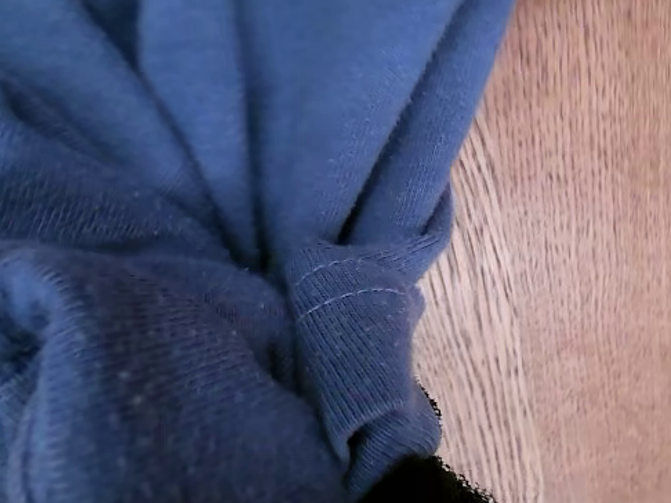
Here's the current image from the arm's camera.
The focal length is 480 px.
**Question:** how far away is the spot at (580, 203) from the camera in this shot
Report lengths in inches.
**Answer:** ~7.1 inches

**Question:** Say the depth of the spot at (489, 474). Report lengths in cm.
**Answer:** ~22.4 centimetres

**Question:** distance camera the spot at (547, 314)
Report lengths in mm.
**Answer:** ~195 millimetres

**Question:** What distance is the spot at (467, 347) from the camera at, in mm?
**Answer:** ~197 millimetres

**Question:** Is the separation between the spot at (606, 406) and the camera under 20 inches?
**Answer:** Yes

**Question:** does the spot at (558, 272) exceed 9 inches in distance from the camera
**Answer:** No

